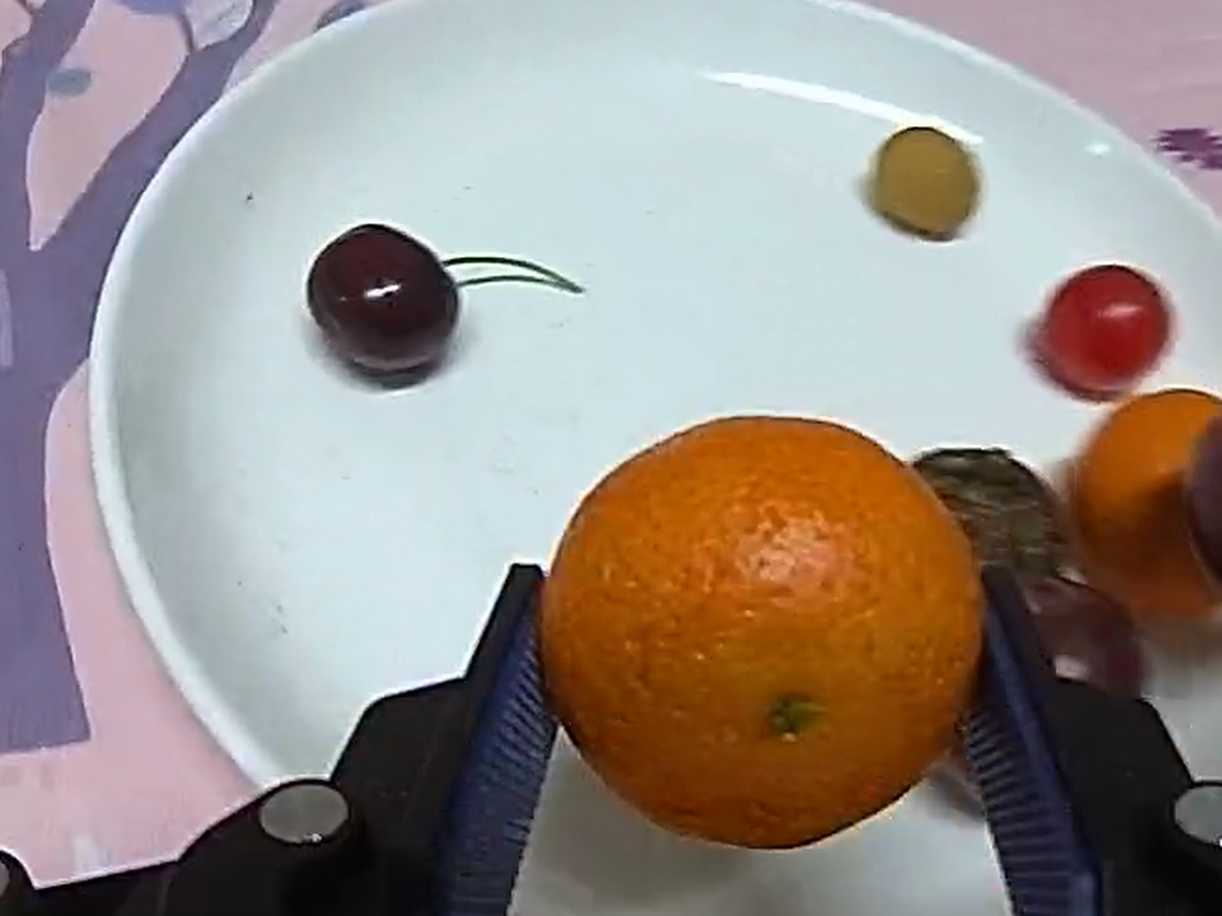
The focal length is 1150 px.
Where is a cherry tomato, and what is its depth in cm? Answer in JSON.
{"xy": [1109, 321], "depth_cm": 24.7}
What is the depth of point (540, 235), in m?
0.252
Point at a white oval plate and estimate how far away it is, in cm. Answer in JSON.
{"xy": [663, 135], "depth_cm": 28.3}
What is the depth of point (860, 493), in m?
0.104
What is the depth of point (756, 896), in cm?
16.1
